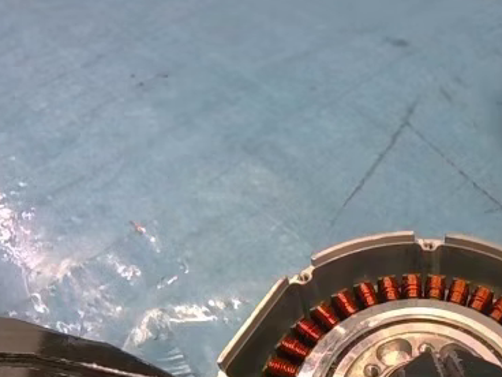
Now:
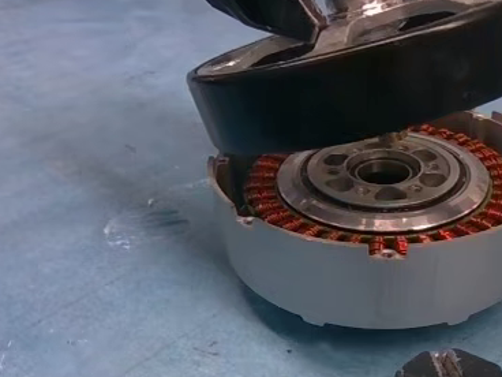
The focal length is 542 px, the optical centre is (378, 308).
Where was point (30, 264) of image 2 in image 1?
out of view
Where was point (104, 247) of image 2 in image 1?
out of view
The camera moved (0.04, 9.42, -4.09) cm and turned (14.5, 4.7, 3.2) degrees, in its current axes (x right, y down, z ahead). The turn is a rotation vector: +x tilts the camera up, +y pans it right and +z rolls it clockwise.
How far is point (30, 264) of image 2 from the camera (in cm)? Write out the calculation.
Same point in image 1: out of view, so can't triangulate
Depth ≈ 16.7 cm
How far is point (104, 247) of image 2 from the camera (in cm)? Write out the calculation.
Same point in image 1: out of view, so can't triangulate
Depth ≈ 17.4 cm
